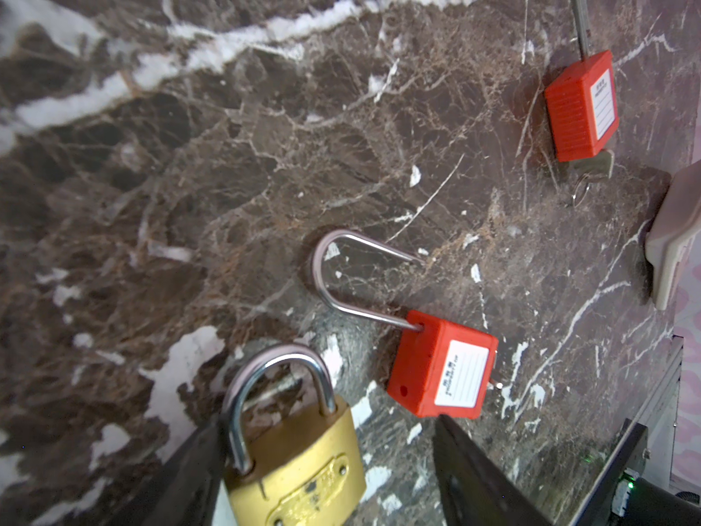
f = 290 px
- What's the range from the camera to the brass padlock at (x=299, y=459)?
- About 9.5 centimetres.
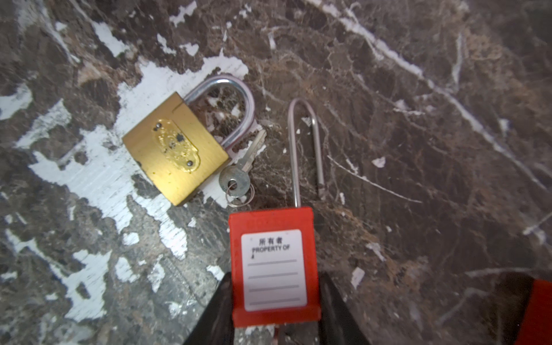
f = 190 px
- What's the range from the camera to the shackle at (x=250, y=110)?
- About 11.2 centimetres.
